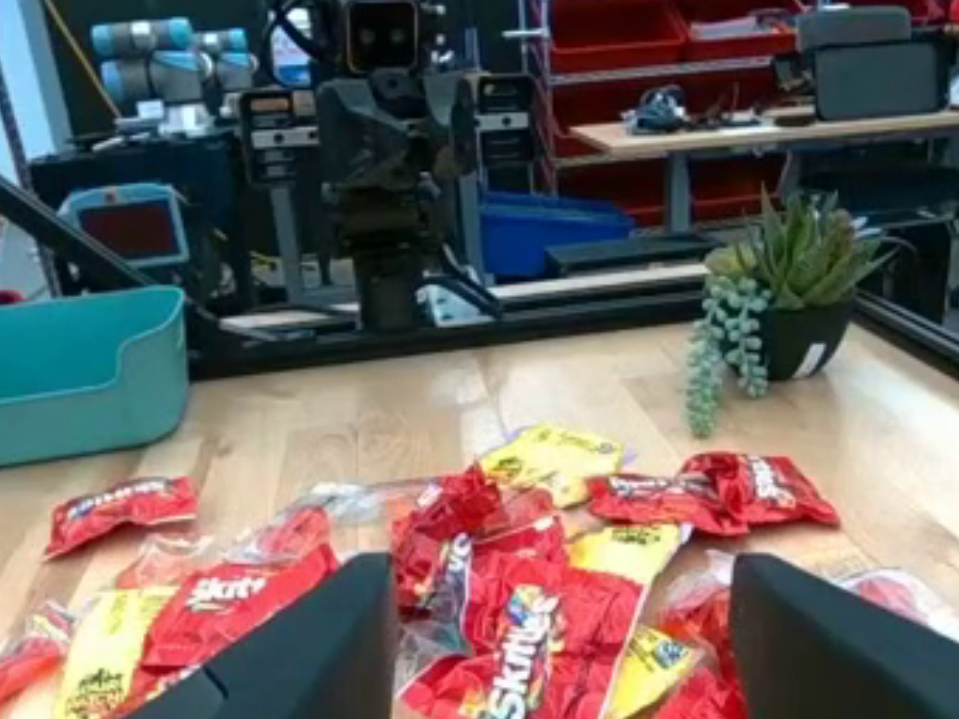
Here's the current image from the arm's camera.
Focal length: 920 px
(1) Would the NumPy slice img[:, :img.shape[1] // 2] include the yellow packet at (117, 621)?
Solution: yes
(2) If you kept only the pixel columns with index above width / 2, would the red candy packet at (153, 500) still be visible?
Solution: no
